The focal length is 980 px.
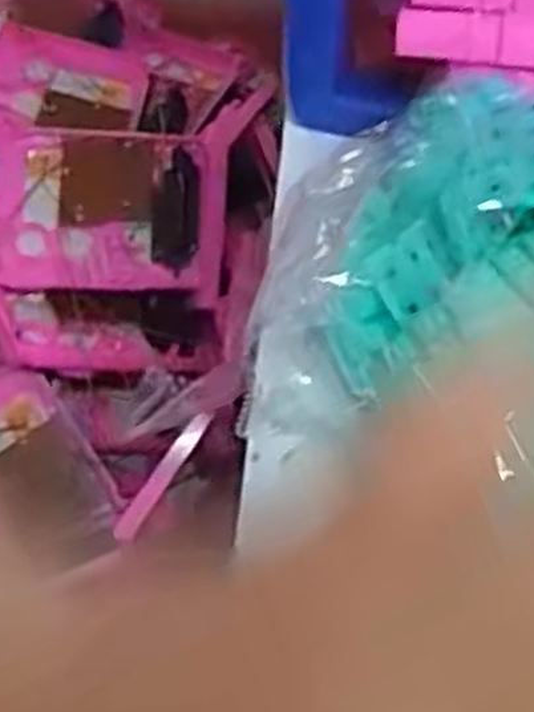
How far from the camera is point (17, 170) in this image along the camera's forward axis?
2.617 feet

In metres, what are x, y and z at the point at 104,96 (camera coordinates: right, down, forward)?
(-0.142, -0.229, 0.859)

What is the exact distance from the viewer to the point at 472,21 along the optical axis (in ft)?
1.246

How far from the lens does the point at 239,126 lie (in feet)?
2.859

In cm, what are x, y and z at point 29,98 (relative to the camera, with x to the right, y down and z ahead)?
(-20.3, -22.2, 84.8)

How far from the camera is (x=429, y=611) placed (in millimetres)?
141

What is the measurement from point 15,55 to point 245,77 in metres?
0.217

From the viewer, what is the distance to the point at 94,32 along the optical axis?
3.080 feet

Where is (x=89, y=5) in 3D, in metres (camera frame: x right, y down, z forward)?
(-0.176, -0.346, 0.959)

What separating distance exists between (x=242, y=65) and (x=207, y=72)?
1.65 inches

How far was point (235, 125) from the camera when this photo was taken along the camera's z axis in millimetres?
867

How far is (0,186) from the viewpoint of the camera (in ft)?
2.616

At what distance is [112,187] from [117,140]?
39 millimetres

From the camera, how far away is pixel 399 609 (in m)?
0.139

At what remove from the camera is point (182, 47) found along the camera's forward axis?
0.974m
